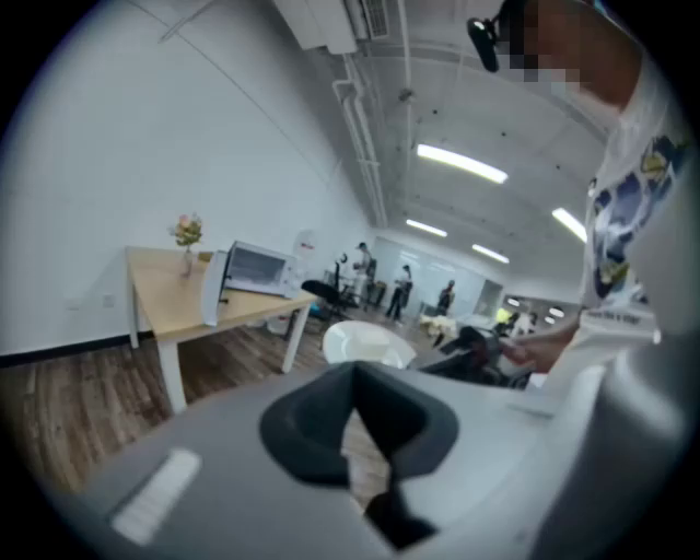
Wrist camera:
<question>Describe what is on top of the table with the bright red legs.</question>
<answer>The table's legs are white, not red; a microwave and a vase of flowers are on it.</answer>
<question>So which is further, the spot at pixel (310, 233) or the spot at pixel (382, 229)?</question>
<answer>the spot at pixel (382, 229)</answer>
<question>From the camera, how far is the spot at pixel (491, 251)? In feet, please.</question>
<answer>14.5 ft</answer>
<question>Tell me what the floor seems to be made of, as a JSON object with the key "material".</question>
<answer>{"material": "wood"}</answer>
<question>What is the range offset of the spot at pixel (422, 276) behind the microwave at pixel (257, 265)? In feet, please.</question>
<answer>14.3 ft</answer>
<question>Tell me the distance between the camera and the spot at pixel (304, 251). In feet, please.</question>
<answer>7.7 ft</answer>
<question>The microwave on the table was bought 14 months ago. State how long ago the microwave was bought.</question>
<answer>14 months ago</answer>
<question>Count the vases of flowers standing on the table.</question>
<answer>There is one vase of flowers on the table.</answer>
